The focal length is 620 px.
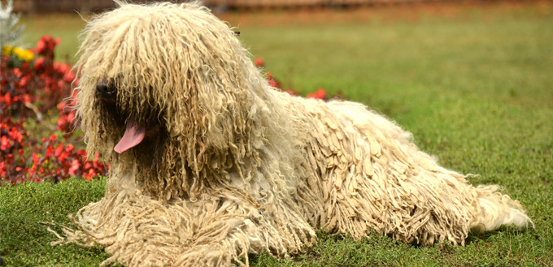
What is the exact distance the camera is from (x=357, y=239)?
413 cm

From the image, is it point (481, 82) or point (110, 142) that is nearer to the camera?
point (110, 142)

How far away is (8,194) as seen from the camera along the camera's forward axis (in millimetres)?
4473

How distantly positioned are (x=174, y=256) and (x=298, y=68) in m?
9.41

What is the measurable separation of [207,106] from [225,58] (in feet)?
1.03

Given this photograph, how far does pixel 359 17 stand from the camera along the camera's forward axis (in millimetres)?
20484

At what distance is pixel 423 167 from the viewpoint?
14.5 feet

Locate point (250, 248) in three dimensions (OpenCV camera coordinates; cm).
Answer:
(-15, 66, 356)

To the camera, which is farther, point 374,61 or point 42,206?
point 374,61

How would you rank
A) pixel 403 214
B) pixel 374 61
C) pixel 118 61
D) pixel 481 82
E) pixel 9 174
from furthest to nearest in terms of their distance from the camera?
pixel 374 61 > pixel 481 82 > pixel 9 174 > pixel 403 214 > pixel 118 61

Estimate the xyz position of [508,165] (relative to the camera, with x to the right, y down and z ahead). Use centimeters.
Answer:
(223, 30, 596)

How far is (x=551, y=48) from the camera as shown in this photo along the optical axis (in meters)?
13.9

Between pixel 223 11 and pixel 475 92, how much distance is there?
1309cm

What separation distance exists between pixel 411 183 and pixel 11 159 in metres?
3.56

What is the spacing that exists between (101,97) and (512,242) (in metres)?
2.84

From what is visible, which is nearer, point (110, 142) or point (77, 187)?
point (110, 142)

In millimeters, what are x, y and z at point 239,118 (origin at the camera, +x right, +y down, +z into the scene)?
(-210, -88, 3521)

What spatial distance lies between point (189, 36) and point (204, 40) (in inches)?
3.5

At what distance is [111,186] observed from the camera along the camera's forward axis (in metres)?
3.84

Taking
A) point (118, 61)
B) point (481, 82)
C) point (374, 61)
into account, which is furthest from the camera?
point (374, 61)

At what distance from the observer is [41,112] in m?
7.79

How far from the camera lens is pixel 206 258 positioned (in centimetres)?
334

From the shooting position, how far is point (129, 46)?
337cm
